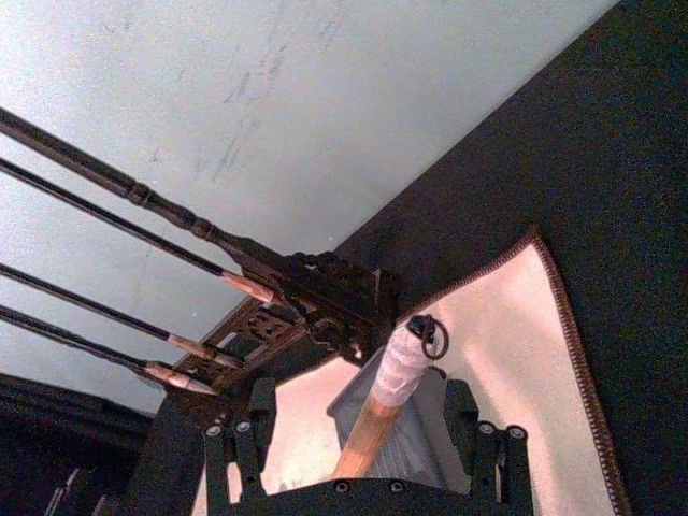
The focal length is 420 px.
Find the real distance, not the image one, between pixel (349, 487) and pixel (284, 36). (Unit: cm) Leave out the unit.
32.5
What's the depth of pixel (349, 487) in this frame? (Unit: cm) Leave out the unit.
9.9
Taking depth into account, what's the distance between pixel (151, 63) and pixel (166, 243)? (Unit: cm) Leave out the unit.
18.7
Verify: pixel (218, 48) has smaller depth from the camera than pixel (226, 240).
no
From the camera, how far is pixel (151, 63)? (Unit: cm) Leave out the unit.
35.4
